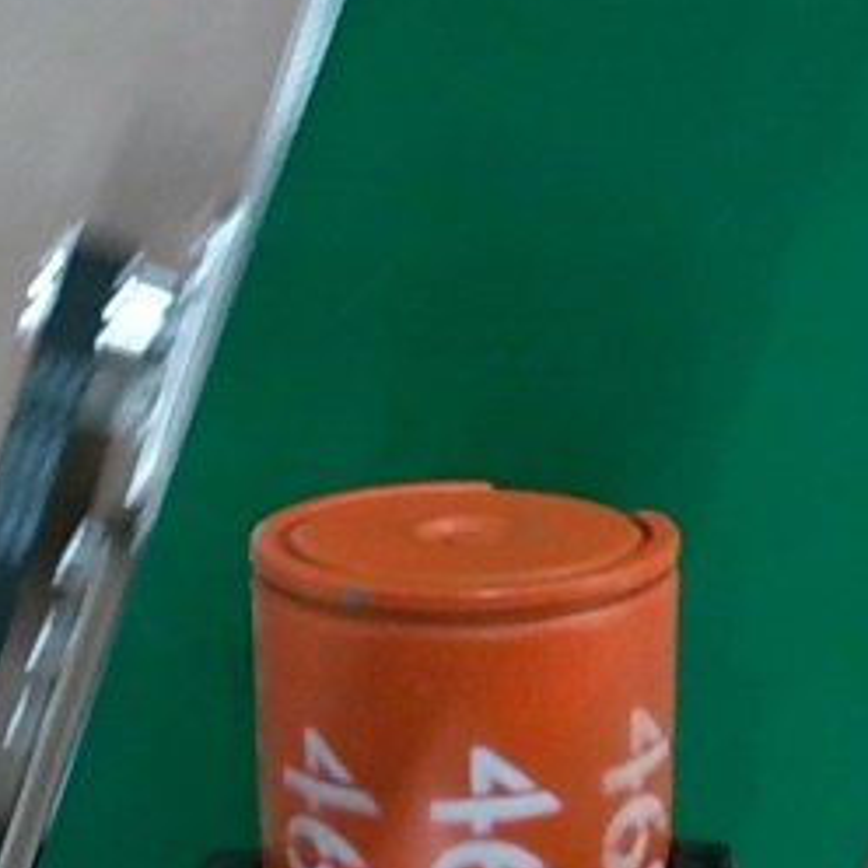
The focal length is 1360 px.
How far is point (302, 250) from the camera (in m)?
0.214
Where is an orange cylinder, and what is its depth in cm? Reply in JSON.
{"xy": [460, 638], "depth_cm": 12.7}
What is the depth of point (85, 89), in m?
0.264
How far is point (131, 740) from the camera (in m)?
0.222
